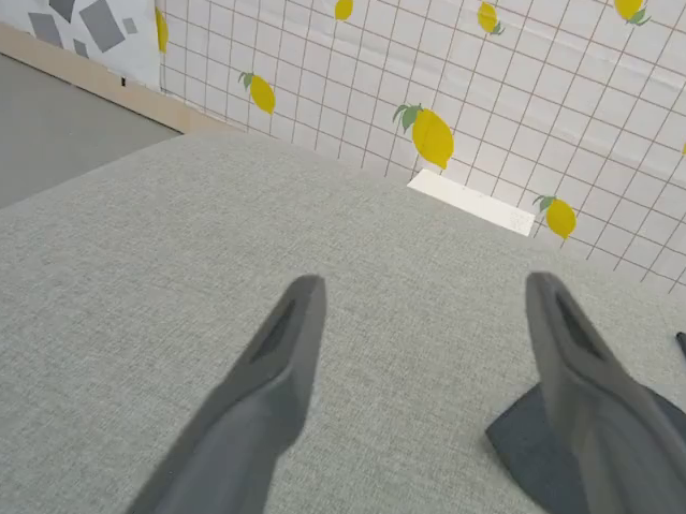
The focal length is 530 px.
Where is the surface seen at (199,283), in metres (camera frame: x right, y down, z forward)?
(-0.073, 0.014, 0.281)

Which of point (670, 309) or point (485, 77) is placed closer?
point (670, 309)

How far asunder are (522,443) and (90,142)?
1070mm

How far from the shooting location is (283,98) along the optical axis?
99.5 centimetres

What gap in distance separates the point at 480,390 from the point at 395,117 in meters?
0.738

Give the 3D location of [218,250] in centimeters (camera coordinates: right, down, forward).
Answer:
(-7.0, -0.4, 30.7)

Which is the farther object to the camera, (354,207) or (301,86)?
(301,86)

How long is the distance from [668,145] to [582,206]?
0.161 metres

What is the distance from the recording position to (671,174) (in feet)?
2.472

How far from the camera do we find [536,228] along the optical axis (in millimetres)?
887

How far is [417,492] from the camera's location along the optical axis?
0.200m

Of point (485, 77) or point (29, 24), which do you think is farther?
point (29, 24)

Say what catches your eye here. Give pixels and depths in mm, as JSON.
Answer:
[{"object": "wall panel", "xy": [580, 79], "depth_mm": 751}]

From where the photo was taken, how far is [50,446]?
0.654ft

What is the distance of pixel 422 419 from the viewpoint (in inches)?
8.96

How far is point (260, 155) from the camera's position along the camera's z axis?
0.429 meters

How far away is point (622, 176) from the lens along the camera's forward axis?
2.590 ft

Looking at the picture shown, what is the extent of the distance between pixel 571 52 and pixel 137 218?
67.8cm
